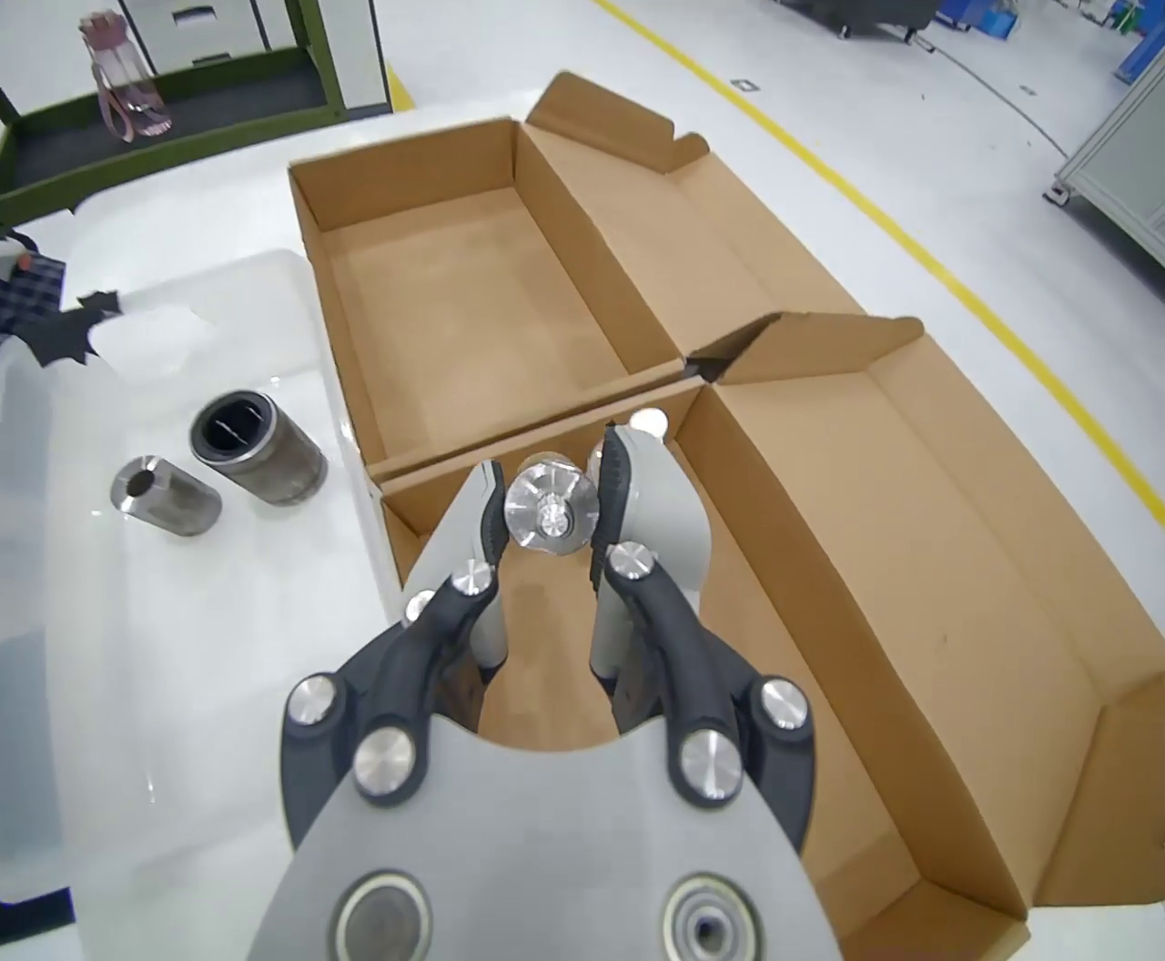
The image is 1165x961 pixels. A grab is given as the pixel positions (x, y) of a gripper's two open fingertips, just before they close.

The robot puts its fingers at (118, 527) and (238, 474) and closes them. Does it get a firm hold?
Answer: No

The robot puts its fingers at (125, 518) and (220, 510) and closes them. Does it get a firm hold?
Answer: Yes

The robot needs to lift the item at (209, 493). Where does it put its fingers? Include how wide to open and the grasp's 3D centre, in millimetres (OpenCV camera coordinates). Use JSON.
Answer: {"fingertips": [[144, 541], [205, 463]], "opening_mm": 60, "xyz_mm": [-259, 24, 280]}

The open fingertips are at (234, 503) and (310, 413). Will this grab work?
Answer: Yes

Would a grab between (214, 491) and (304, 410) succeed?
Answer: Yes

